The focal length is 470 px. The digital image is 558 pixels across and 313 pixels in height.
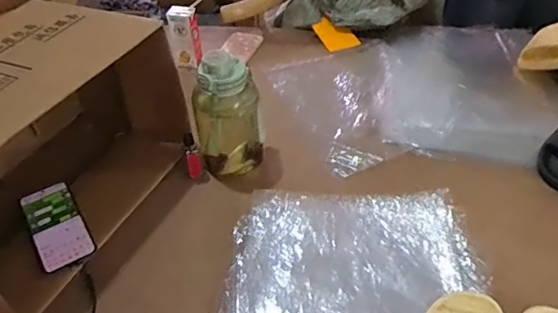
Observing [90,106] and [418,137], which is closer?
[418,137]

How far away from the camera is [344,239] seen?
711mm

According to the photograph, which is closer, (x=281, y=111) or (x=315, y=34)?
(x=281, y=111)

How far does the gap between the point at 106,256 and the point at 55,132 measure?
0.36 metres

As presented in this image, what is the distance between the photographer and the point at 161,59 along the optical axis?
758 mm

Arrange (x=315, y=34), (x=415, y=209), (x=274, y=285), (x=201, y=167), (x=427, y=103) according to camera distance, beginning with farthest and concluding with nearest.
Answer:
(x=315, y=34) > (x=427, y=103) > (x=201, y=167) > (x=415, y=209) > (x=274, y=285)

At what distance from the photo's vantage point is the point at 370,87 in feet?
3.32

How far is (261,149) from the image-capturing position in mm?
838

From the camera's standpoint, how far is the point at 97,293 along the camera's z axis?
0.67m

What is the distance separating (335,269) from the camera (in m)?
0.68

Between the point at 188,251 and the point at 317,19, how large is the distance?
0.73 metres

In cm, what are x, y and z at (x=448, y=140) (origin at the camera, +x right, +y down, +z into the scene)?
(31.0, -2.9, 86.5)

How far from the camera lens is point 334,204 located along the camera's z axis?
0.75m

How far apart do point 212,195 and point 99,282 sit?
0.23 m

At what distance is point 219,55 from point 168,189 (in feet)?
0.83

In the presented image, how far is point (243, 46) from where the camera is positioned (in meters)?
1.17

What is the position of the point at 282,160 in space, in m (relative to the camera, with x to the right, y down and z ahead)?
(0.007, 0.007, 0.863)

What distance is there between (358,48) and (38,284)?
2.769 feet

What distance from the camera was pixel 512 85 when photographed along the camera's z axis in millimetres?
954

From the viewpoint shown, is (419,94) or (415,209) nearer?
(415,209)

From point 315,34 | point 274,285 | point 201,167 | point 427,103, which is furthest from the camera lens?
point 315,34

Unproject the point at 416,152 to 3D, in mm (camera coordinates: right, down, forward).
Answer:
(249, -8, 854)

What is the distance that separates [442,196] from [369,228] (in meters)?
0.14
